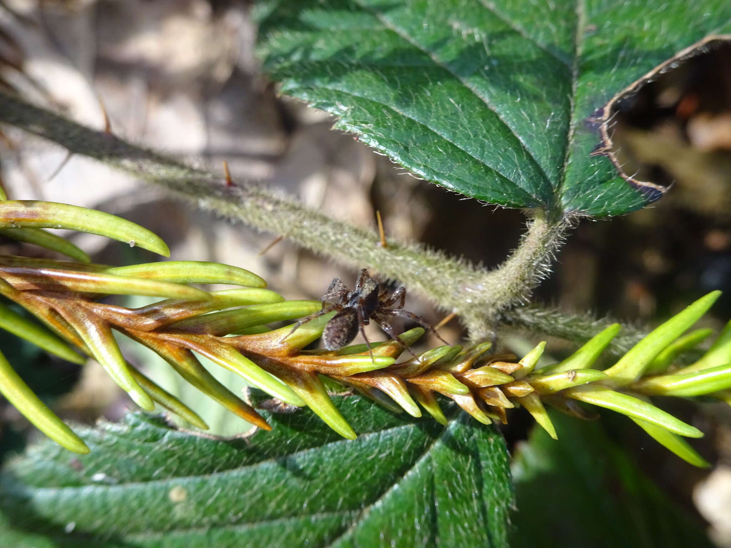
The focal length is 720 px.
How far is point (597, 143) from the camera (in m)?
0.049
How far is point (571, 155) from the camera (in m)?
0.049
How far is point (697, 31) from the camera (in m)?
0.055
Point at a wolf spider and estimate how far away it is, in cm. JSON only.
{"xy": [361, 312], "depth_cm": 5.5}
